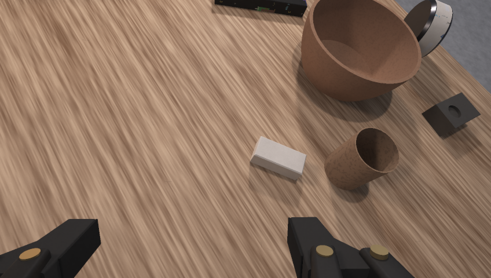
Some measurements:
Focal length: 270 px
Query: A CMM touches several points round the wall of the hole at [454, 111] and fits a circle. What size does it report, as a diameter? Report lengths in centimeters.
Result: roughly 2.1 centimeters
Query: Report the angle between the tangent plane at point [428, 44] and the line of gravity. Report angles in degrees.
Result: roughly 12°
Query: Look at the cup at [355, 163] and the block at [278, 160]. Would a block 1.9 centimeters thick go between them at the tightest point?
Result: yes
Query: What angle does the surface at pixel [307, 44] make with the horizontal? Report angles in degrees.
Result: roughly 80°
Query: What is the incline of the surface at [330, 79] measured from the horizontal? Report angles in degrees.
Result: roughly 76°
